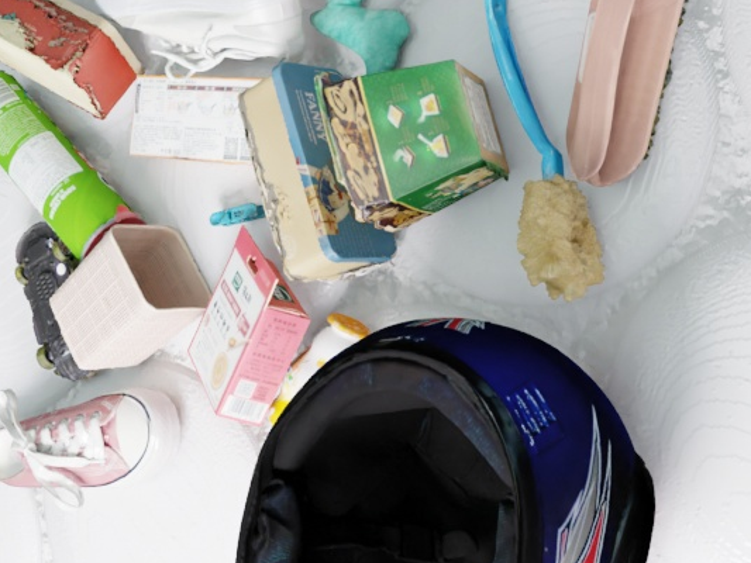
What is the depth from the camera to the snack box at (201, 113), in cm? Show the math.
Opposite edges: (131, 119), (243, 119)
True size across the view ≈ 9.9 cm
Size in the image = 243 - 131 = 112 px
Focal length ≈ 1290 px
Distance = focal length · true size / size in the image = 1290 · 9.9 / 112 = 114.0 cm
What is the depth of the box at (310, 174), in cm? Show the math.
Opposite edges: (277, 65), (346, 275)
True size across the view ≈ 17.7 cm
Size in the image = √((346 - 277)² + (275 - 65)²) = 221 px
Distance = focal length · true size / size in the image = 1290 · 17.7 / 221 = 103.3 cm
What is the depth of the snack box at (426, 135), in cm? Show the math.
Opposite edges: (333, 161), (493, 115)
True size across the view ≈ 12.5 cm
Size in the image = √((493 - 333)² + (161 - 115)²) = 166 px
Distance = focal length · true size / size in the image = 1290 · 12.5 / 166 = 97.1 cm
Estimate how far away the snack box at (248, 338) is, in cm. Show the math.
Opposite edges: (279, 270), (215, 413)
True size across the view ≈ 12.8 cm
Size in the image = √((279 - 215)² + (413 - 270)²) = 157 px
Distance = focal length · true size / size in the image = 1290 · 12.8 / 157 = 105.2 cm
